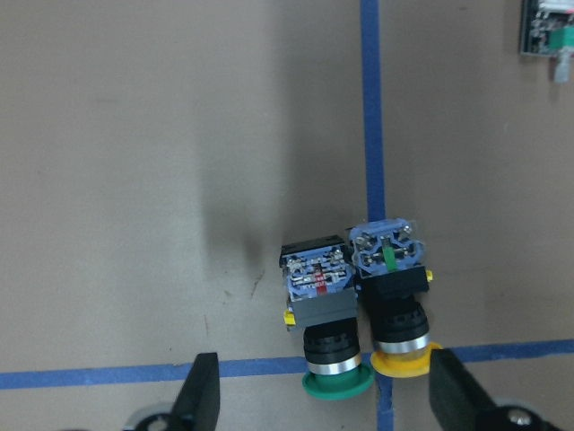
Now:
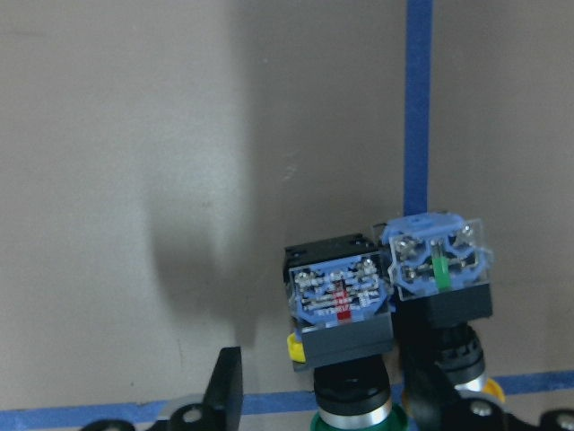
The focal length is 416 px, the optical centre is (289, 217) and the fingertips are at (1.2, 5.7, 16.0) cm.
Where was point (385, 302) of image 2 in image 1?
[350, 279]
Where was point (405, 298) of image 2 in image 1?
[365, 277]
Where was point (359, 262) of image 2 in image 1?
[331, 251]
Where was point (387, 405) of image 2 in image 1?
[357, 358]
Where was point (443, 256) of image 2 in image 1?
[390, 247]
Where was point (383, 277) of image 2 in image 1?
[348, 262]
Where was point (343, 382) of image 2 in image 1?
[325, 338]
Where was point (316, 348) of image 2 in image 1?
[302, 312]
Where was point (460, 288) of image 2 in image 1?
[404, 269]
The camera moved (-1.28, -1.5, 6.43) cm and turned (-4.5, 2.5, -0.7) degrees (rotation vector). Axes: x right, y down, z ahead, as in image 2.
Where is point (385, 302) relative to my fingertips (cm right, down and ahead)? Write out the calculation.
Match in image 1: (350, 279)
Lens distortion: small
Corrected for the turn = (350, 279) rotated by (4.5, -2.5, 0.7) degrees = (331, 246)
Parallax in y = 246 − 302 = -56 px
Pixels from centre = 246 − 217 = 29 px
Depth = (focal length × move down − pixels from centre × move ahead) / parallax = (416 × (-1.5) − 29 × 6.43) / (-56) = (-624 − 186.47) / (-56) = -810.47 / (-56) = 14.5 cm
Right of the camera = (x − centre x) × depth / focal length = (385 − 289) × 14.5 / 416 = 3.3 cm
Down from the camera = (y − centre y) × depth / focal length = (302 − 217) × 14.5 / 416 = 3.0 cm
From the fingertips = (right, down, depth) − fingertips = (3.3, 3.0, 14.5) − (1.2, 5.7, 16.0) = (2.1, -2.7, -1.5) cm
Between the fingers? no
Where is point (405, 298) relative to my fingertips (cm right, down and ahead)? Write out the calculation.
Match in image 1: (365, 277)
Lens distortion: small
Corrected for the turn = (365, 277) rotated by (4.5, -2.5, 0.7) degrees = (345, 244)
Parallax in x = 345 − 405 = -60 px
Pixels from centre = 345 − 289 = 56 px
Depth = (focal length × move right − pixels from centre × move ahead) / parallax = (416 × (-1.28) − 56 × 6.43) / (-60) = (-532.48 − 360.08) / (-60) = -892.56 / (-60) = 14.9 cm
Right of the camera = (x − centre x) × depth / focal length = (405 − 289) × 14.9 / 416 = 4.2 cm
Down from the camera = (y − centre y) × depth / focal length = (298 − 217) × 14.9 / 416 = 2.9 cm
From the fingertips = (right, down, depth) − fingertips = (4.2, 2.9, 14.9) − (1.2, 5.7, 16.0) = (3.0, -2.8, -1.1) cm
Between the fingers? no
